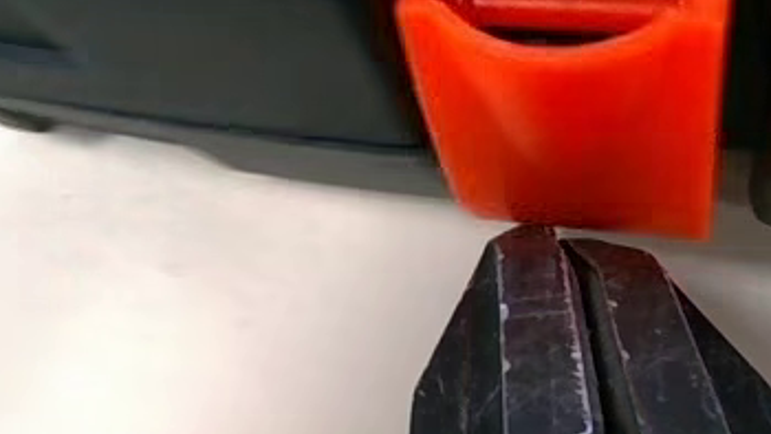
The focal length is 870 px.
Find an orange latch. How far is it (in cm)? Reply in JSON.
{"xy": [560, 104], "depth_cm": 7.1}
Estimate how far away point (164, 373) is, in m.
0.118
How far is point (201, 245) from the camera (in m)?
0.124
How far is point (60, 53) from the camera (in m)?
0.091
